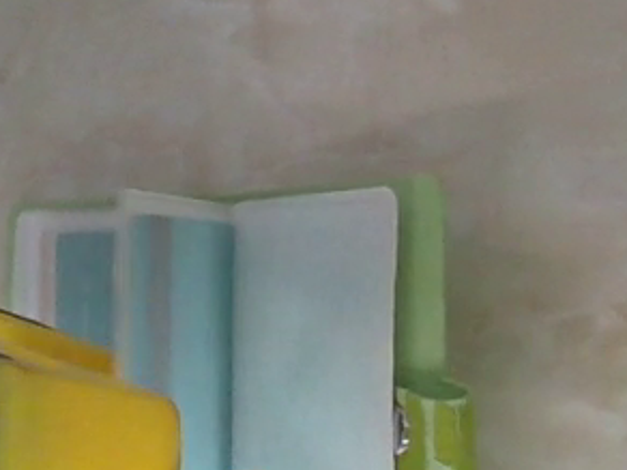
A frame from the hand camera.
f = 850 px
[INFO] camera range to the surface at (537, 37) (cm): 18.7
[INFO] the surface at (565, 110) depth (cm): 18.3
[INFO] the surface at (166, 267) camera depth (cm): 20.2
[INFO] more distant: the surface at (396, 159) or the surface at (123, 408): surface at (396, 159)
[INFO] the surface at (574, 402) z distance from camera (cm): 18.0
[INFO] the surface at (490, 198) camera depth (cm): 19.1
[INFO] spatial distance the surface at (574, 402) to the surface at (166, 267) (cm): 9.7
